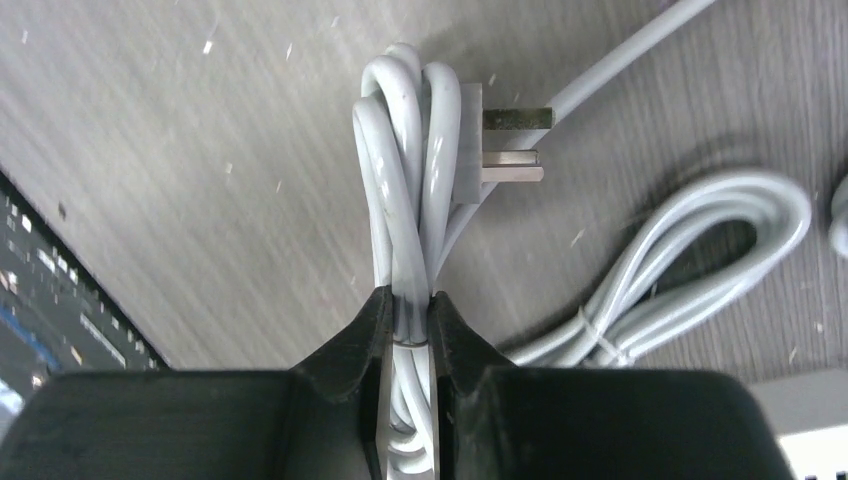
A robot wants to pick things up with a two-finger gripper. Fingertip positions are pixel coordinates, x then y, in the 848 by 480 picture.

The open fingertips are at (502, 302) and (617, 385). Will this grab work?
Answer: No

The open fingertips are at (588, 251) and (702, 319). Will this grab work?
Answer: Yes

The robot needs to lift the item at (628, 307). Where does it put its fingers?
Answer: [[590, 213], [746, 307]]

